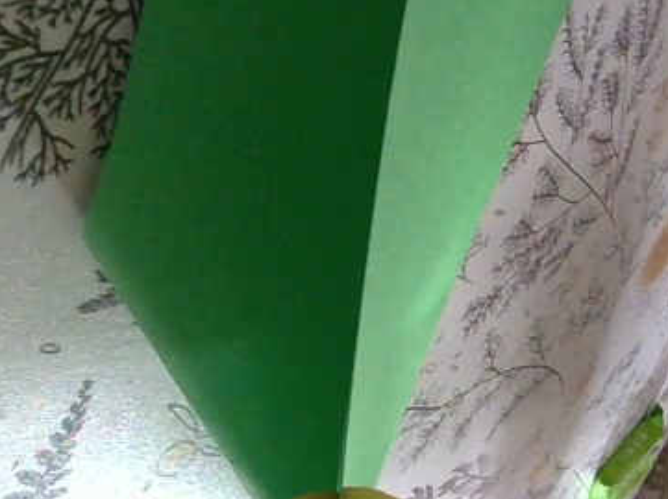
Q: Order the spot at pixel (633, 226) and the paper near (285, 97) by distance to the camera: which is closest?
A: the paper near (285, 97)
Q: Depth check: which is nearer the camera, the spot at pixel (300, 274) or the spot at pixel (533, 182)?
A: the spot at pixel (300, 274)
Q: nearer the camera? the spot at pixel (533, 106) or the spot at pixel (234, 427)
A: the spot at pixel (234, 427)
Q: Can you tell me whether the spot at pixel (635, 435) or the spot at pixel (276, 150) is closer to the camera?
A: the spot at pixel (276, 150)
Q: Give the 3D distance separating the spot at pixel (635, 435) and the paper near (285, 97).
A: 0.457 m
